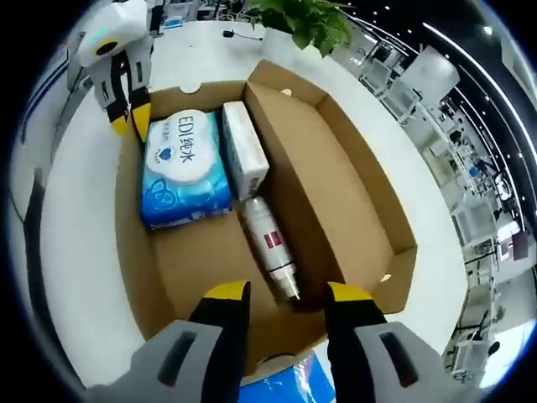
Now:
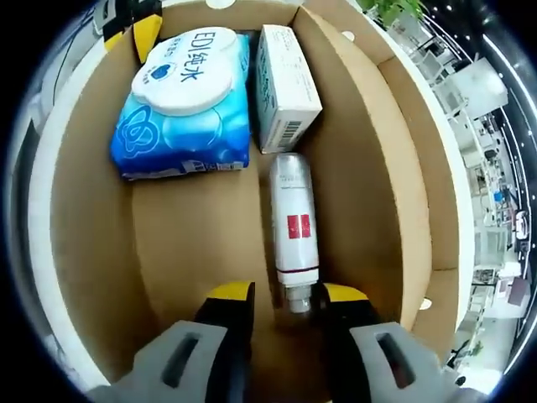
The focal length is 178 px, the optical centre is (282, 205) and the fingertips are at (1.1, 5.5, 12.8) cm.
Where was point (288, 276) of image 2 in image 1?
[276, 273]
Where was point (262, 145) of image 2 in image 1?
[238, 195]
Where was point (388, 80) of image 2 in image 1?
[325, 116]
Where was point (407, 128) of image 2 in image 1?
[345, 155]
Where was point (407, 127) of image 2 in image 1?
[345, 153]
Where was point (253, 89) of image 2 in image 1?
[225, 155]
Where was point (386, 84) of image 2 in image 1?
[323, 121]
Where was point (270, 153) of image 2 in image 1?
[244, 199]
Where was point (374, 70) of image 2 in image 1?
[311, 114]
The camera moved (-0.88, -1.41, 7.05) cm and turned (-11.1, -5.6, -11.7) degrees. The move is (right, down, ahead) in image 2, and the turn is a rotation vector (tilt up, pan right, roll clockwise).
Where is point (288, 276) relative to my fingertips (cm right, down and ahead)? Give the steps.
Match in image 1: (276, 273)
Lens distortion: small
With the camera's turn undone = (276, 273) rotated by (11.1, 5.6, 11.7) degrees = (284, 235)
Disparity in y = 235 - 276 = -41 px
Pixels from centre = 235 - 205 = 30 px
Depth = (focal length × move down - pixels from centre × move ahead) / disparity = (178 × (-1.41) - 30 × 7.05) / (-41) = (-250.98 - 211.5) / (-41) = -462.48 / (-41) = 11.3 cm
Right of the camera ≈ 0.4 cm
Down from the camera ≈ 4.8 cm
Offset = (right, down, depth) - fingertips = (0.4, 4.8, 11.3) - (1.1, 5.5, 12.8) = (-0.7, -0.7, -1.5) cm
Would the fingertips close on that exact spot? yes
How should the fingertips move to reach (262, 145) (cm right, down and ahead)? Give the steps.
Match in image 1: (238, 195)
Lens distortion: small
With the camera's turn undone = (238, 195) rotated by (11.1, 5.6, 11.7) degrees = (261, 153)
Disparity in y = 153 - 145 = 8 px, too small to triangulate
Estimated depth ≈ 13.3 cm
Right of the camera ≈ -1.6 cm
Down from the camera ≈ -4.7 cm
Offset = (right, down, depth) - fingertips = (-1.6, -4.7, 13.3) - (1.1, 5.5, 12.8) = (-2.7, -10.2, 0.5) cm
Would the fingertips close on that exact spot? no
